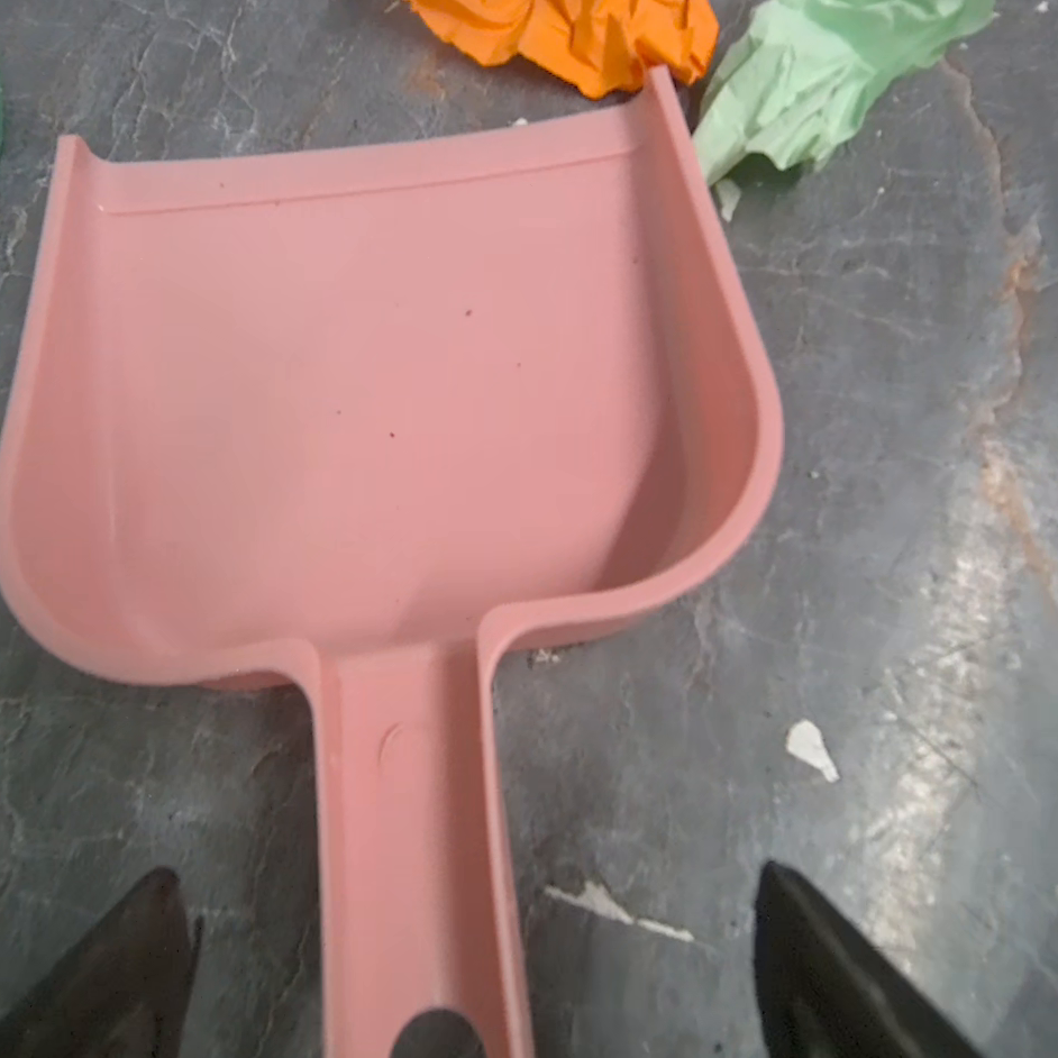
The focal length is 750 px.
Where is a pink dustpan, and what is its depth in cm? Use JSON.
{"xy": [398, 420], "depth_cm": 16.3}
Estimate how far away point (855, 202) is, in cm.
18.0
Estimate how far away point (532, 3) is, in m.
0.198
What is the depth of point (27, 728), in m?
0.145
